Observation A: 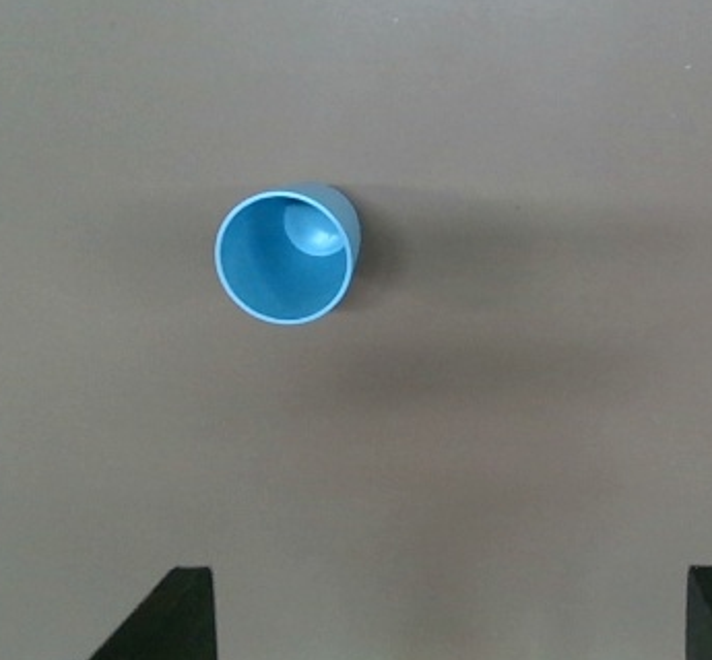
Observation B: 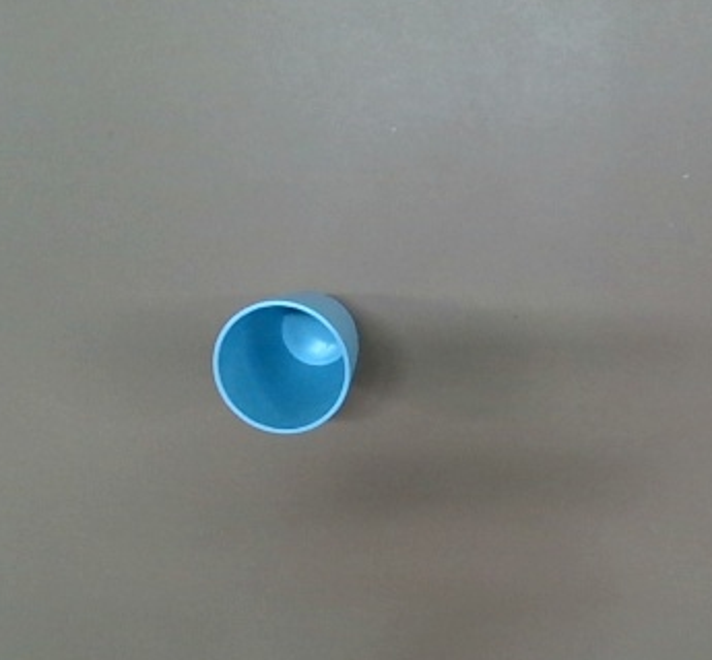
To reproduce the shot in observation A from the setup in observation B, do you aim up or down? down
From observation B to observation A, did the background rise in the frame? yes
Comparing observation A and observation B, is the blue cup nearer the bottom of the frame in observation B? yes
